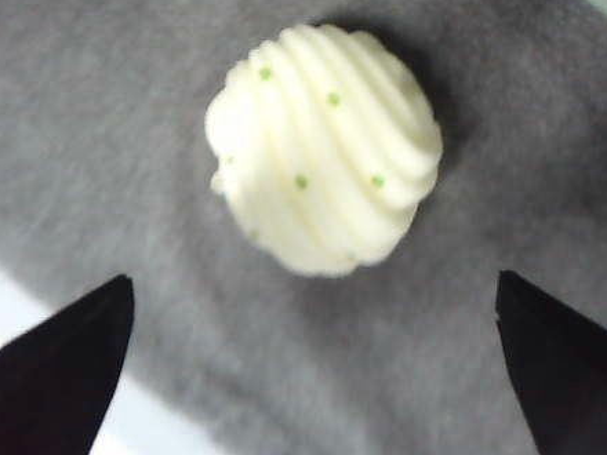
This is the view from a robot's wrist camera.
Prompt: In the gripper frame, what is the left/right and up/down move toward the pleated bun at (324, 149)?
(A) right by 0.1cm, then up by 2.4cm
(B) right by 0.1cm, then down by 2.4cm
Response: A

Prompt: How much distance separates the camera from the pleated bun at (324, 149)?
(A) 13.2cm
(B) 6.1cm
(C) 2.8cm
(D) 28.6cm
Response: A

